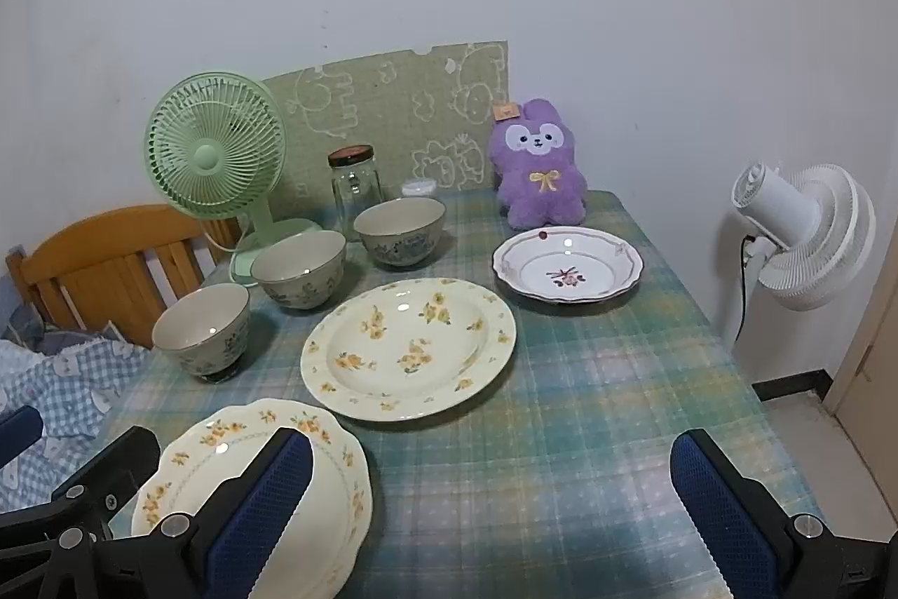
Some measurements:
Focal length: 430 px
Would the horizontal pixel coordinate of the centre be larger than that of the white fan? Answer: no
Suppose the white fan and a cup placed at the exact middle of the image trade positions. Which way does the white fan travel, left or right? Answer: left
